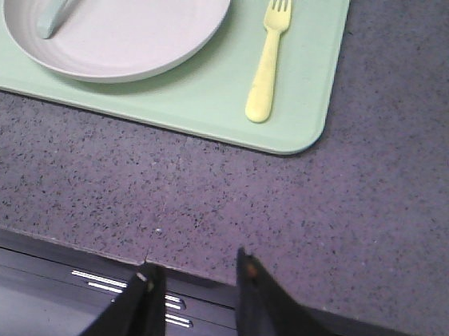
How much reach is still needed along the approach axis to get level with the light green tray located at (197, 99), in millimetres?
269
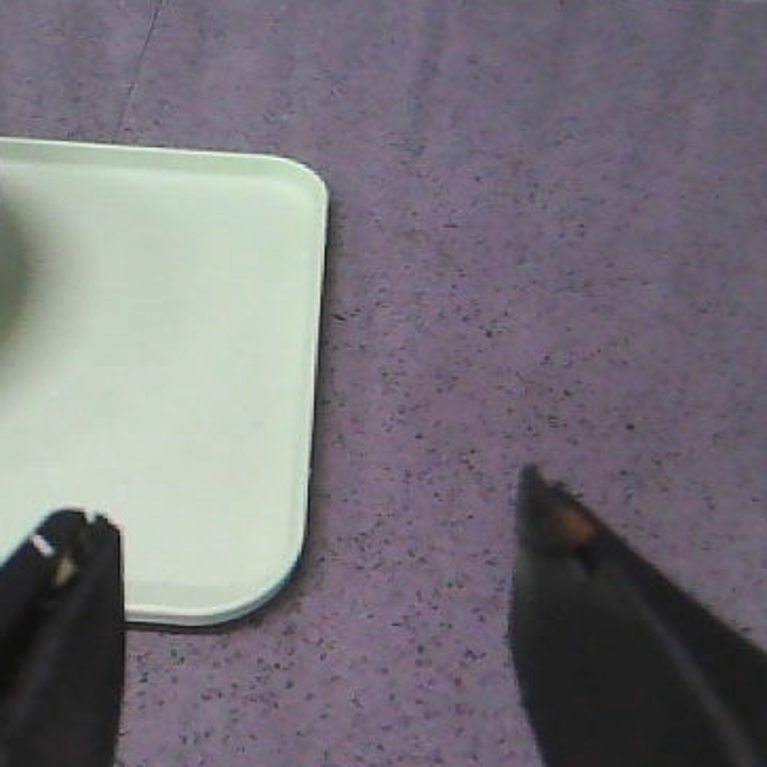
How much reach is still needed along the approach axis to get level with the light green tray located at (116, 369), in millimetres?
279
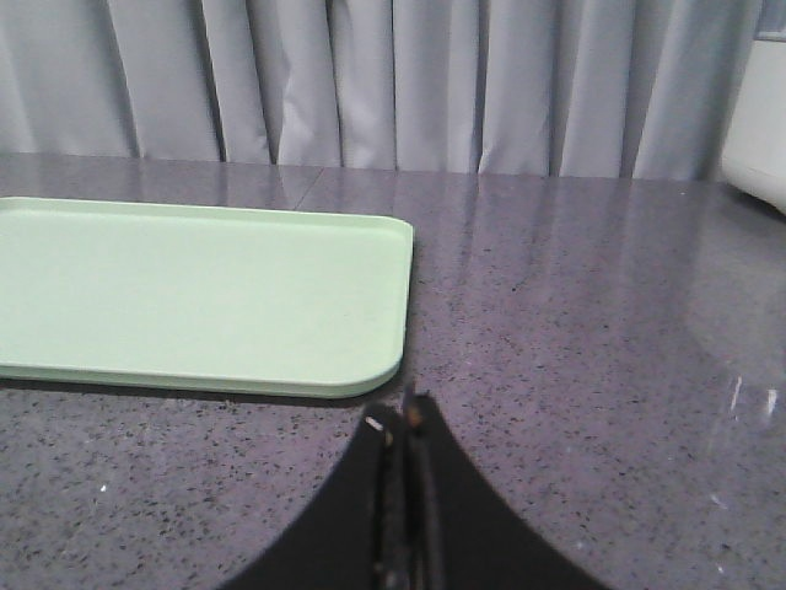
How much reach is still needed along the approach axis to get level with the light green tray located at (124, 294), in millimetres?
260
